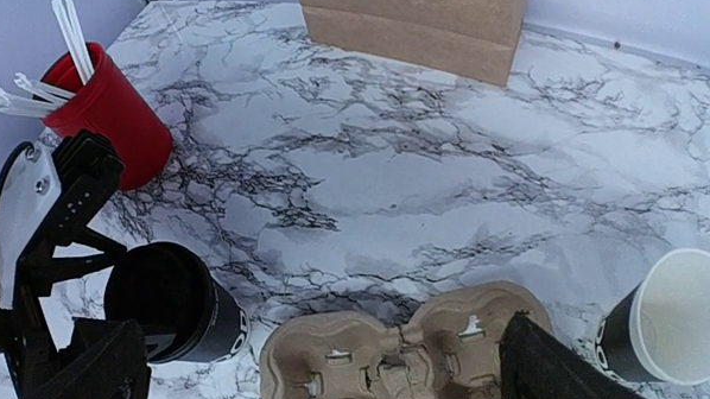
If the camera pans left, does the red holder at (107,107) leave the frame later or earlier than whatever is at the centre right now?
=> Later.
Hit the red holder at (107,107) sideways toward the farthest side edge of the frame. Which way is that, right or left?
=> Right.
